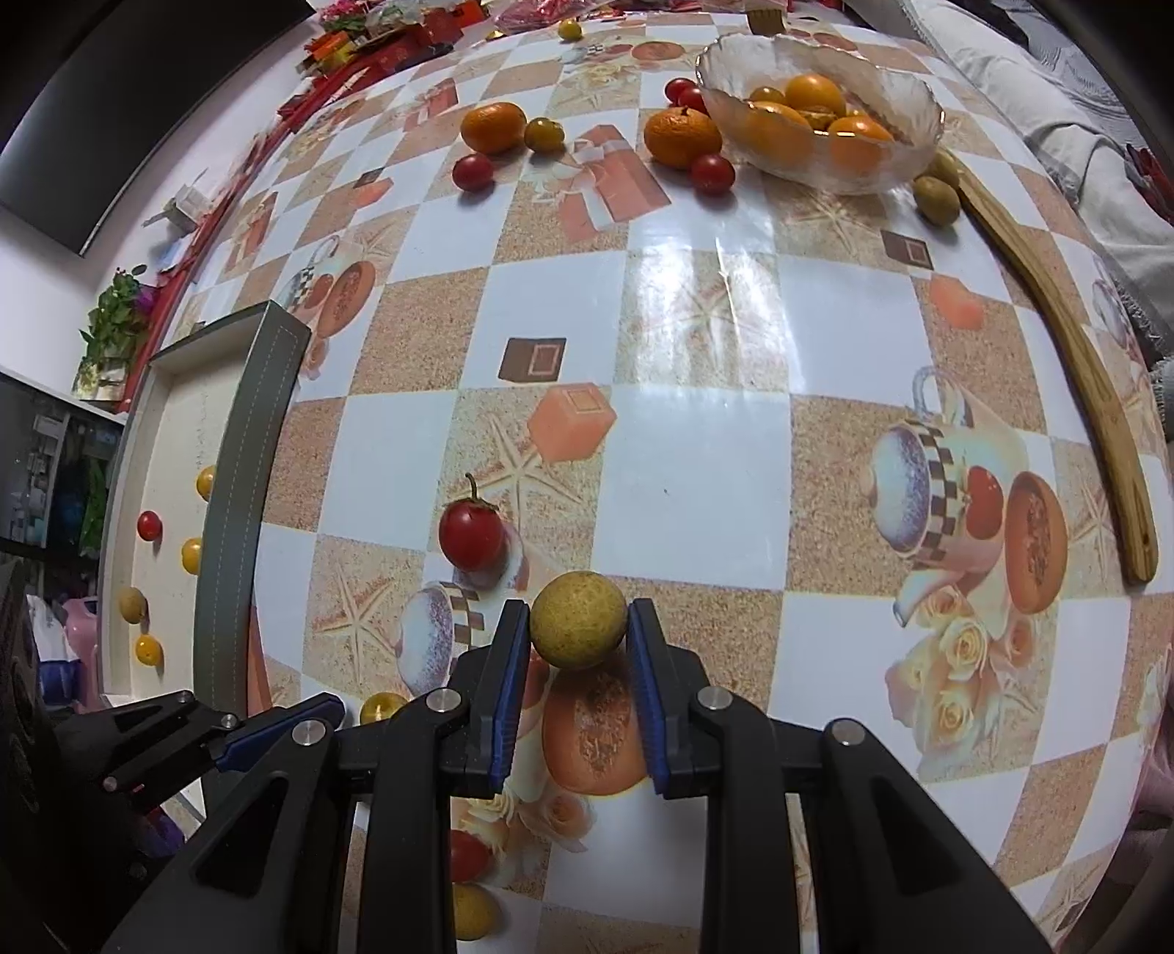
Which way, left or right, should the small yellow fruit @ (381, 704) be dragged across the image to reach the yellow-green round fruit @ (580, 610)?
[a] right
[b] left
a
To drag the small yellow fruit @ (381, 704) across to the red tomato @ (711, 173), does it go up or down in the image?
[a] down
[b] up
b
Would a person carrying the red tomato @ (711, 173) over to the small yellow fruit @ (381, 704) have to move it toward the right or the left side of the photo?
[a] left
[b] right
a
